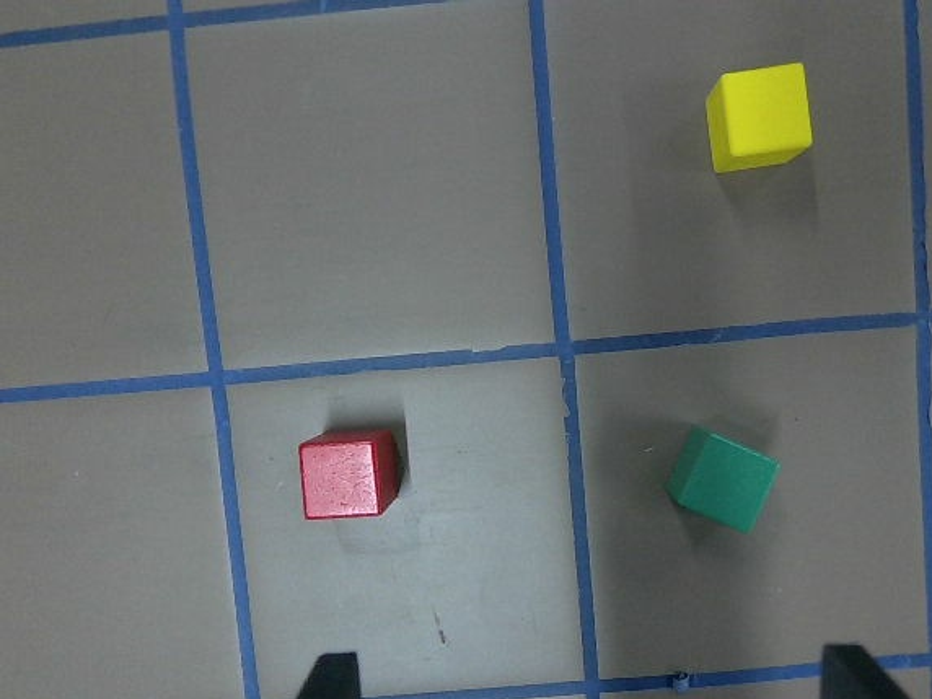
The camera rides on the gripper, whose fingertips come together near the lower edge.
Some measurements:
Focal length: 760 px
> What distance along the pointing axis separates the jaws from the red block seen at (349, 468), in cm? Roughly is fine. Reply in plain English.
In the pointing direction, the distance still to close between the jaws and the red block seen at (349, 468) is 31 centimeters.
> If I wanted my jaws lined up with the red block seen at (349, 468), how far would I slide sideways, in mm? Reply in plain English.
The lateral shift required before the jaws line up with the red block seen at (349, 468) is 124 millimeters left.
